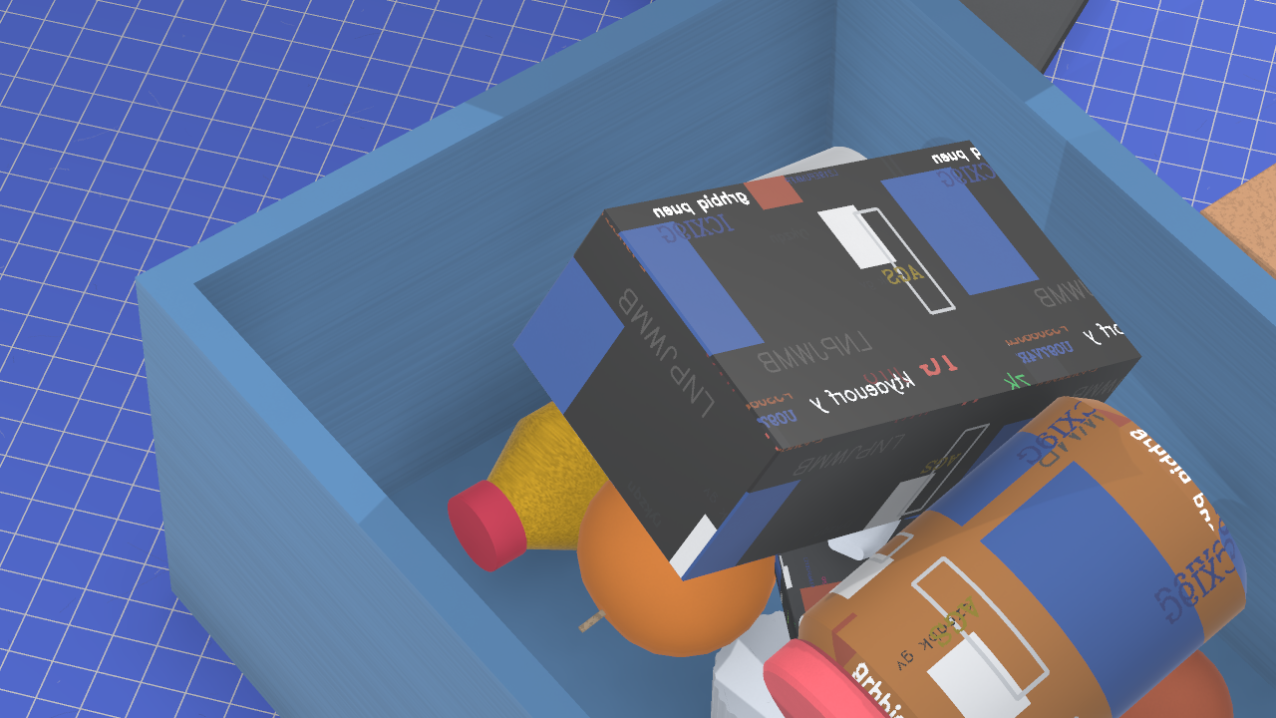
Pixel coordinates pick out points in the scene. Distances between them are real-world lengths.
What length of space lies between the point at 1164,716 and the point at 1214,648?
9.0 centimetres

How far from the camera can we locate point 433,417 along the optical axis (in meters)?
1.508

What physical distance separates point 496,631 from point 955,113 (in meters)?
0.298

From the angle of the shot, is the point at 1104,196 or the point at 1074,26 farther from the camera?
the point at 1074,26

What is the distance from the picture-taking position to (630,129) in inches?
57.88

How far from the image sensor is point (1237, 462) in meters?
1.422

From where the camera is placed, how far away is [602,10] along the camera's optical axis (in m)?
1.693

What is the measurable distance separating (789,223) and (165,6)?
0.461m

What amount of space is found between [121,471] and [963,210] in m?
0.355

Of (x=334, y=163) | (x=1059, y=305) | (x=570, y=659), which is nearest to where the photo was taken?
(x=1059, y=305)

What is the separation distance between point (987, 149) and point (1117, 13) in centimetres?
25.5

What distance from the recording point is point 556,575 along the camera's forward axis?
1.501 metres

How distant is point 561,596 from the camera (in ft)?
4.906

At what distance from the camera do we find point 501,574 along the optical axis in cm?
150.1

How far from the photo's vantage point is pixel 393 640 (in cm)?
132.8

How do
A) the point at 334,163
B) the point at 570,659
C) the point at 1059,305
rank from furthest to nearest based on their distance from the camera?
the point at 334,163 → the point at 570,659 → the point at 1059,305

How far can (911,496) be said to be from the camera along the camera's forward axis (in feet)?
4.363

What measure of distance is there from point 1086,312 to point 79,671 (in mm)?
385

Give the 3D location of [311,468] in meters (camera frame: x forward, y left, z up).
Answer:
(1.318, 0.103, -0.034)

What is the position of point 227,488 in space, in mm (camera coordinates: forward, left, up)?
(1392, 137, -43)

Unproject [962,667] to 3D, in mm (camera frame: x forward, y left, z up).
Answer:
(1258, -98, -93)

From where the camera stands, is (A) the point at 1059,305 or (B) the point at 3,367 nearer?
(A) the point at 1059,305

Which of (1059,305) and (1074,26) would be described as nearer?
(1059,305)
